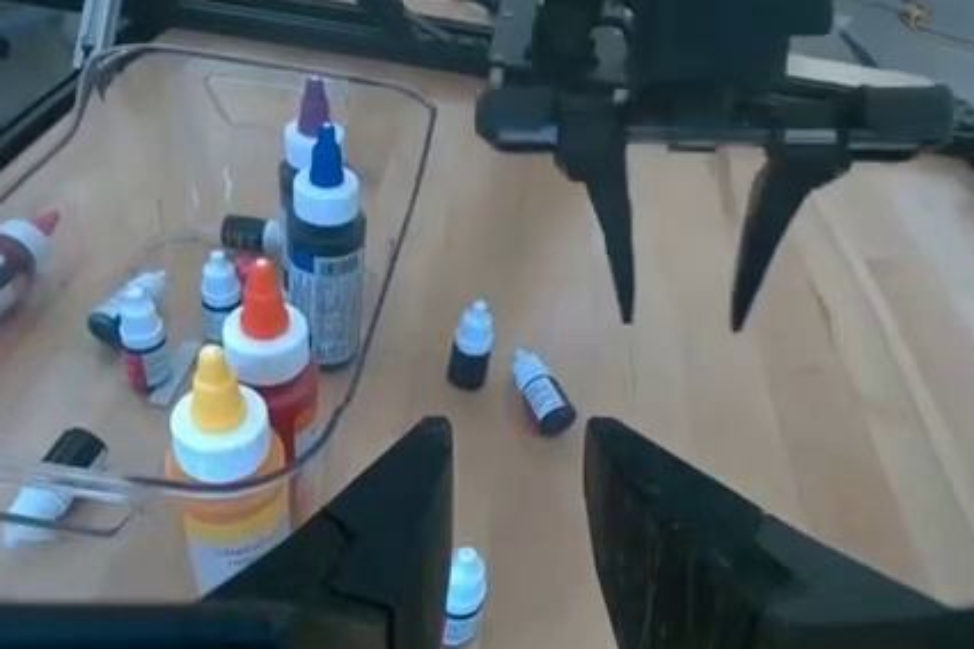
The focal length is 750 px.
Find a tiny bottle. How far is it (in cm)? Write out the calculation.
Position in the image: (140, 329)
Edge pixels: (131, 288), (153, 389)
Span in the image = sqrt((153 - 131)**2 + (389 - 288)**2) = 103 px
Real span ~ 4.7 cm
Distance from the camera = focal length * real span / span in the image = 750 * 4.7 / 103 = 34.2 cm
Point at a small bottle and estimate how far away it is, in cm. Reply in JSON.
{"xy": [553, 413], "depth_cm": 33.8}
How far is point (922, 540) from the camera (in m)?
0.33
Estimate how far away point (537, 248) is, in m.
0.46
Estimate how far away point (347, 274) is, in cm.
32.0
